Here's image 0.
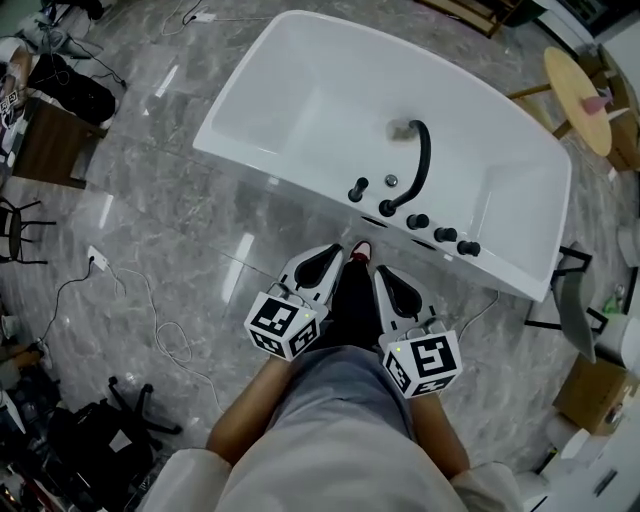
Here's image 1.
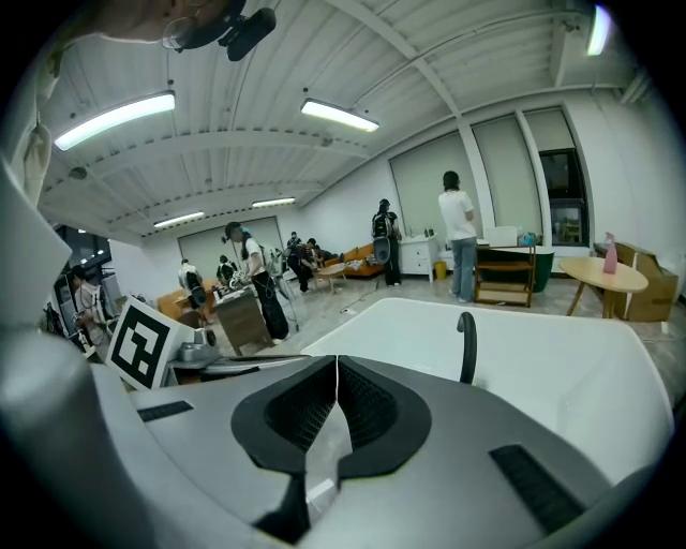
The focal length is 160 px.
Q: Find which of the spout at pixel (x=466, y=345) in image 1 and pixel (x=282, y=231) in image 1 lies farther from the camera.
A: pixel (x=282, y=231) in image 1
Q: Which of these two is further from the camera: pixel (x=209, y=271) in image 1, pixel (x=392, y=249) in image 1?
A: pixel (x=209, y=271) in image 1
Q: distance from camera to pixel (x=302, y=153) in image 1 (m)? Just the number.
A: 2.64
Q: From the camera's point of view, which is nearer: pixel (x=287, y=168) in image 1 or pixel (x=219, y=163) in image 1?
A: pixel (x=219, y=163) in image 1
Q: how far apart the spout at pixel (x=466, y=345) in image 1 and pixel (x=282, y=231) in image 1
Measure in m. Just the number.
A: 5.49
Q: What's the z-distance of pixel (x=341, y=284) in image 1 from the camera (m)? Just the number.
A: 3.71
